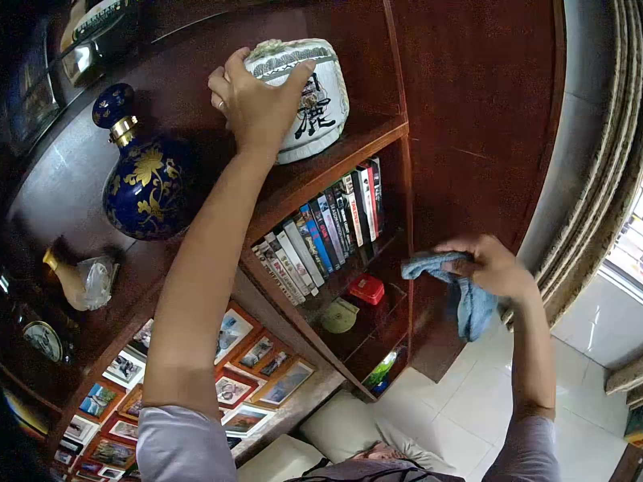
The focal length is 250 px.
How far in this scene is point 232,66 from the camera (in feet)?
0.730

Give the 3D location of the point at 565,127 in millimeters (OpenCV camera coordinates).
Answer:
(1084, -547, 609)

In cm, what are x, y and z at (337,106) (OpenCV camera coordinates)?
(1.6, -18.8, 30.9)

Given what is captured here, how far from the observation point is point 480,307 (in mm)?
295

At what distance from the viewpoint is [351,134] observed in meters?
0.372

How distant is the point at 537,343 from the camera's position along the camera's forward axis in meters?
0.207

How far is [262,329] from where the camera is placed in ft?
2.178

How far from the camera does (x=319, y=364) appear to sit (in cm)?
101.3

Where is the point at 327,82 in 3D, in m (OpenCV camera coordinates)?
(0.001, -0.211, 0.279)

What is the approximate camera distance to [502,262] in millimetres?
247

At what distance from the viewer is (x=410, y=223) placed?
57.0 centimetres

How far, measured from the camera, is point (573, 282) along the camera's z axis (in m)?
0.770
